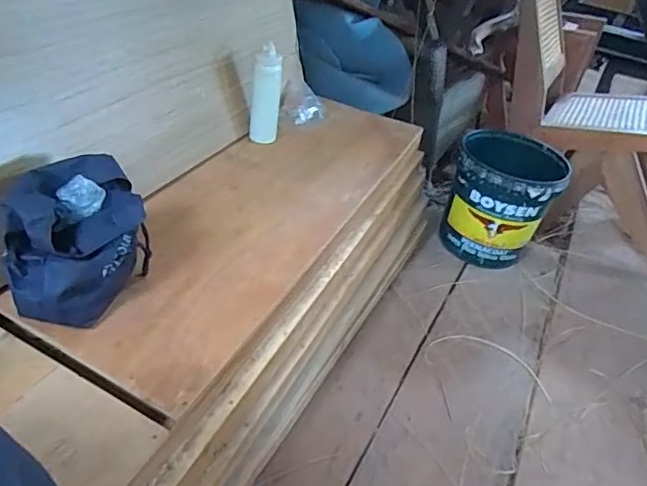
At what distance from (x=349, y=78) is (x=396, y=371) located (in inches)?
34.48

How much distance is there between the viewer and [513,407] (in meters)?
1.182

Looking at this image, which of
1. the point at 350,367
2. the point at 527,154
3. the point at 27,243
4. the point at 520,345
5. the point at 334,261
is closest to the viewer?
the point at 27,243

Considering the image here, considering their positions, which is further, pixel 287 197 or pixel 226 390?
pixel 287 197

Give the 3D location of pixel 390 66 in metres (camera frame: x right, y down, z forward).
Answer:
(0.199, -0.529, 1.554)

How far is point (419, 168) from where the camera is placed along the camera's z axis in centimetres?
152.4

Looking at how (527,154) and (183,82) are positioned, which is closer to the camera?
(183,82)

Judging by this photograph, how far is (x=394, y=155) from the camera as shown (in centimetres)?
133.6

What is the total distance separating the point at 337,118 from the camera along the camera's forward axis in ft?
4.876

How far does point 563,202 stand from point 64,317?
162.9cm

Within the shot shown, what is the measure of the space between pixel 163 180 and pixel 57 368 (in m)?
0.454

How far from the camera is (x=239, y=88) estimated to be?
49.30 inches

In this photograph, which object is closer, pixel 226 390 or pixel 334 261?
pixel 226 390

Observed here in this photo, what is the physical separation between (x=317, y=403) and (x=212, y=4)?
908 millimetres

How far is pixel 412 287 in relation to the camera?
4.877 feet

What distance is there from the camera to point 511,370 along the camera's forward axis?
127.4cm

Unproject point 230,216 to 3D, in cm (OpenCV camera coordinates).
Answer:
(-18.6, -5.3, 104.0)

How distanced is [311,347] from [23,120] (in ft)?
2.065

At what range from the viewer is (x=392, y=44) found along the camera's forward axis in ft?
5.012

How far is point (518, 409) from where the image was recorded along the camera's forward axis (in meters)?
1.181

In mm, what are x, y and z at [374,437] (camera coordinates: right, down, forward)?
(102, 390, 1080)

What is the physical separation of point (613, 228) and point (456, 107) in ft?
2.360

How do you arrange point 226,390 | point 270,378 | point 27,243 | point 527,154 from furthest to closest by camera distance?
point 527,154 → point 270,378 → point 226,390 → point 27,243
